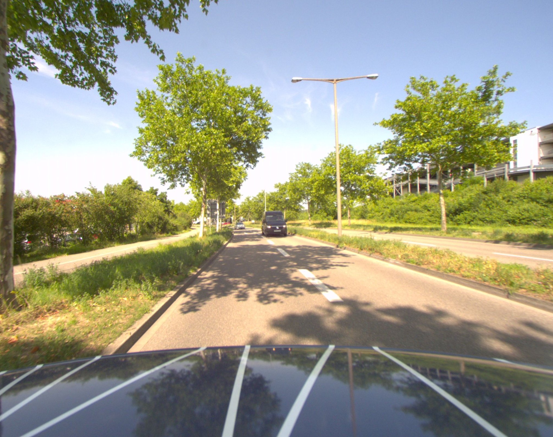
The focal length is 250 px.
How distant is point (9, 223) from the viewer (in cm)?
952

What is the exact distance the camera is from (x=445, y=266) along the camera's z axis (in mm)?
7051

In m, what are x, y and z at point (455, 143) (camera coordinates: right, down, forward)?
(12.20, -5.15, 18.92)

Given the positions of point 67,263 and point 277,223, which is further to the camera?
point 277,223

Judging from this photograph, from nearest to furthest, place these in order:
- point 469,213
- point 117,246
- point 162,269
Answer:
point 162,269 < point 117,246 < point 469,213

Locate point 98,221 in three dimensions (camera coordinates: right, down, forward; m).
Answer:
(-12.75, 0.21, 16.31)

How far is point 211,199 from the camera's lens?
38.6 m

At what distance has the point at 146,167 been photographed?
15810 mm

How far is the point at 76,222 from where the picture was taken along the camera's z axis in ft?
50.5

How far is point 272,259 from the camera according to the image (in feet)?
34.7

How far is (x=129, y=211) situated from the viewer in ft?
67.6

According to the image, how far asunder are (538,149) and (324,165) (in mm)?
61907

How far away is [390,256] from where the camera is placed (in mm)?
9121

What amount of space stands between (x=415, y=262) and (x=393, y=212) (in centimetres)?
4777

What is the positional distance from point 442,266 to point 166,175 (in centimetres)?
1644

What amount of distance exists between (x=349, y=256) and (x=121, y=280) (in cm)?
867

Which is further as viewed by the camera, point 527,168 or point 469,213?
point 527,168

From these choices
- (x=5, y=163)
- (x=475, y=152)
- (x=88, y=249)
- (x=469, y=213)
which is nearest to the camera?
(x=5, y=163)

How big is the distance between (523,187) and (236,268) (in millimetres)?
36477

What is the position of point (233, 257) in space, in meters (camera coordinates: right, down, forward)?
(-2.04, 1.80, 11.28)

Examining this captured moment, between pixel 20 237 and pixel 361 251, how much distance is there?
1523cm

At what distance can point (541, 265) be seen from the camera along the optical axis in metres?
8.88

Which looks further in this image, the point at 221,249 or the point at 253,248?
the point at 253,248
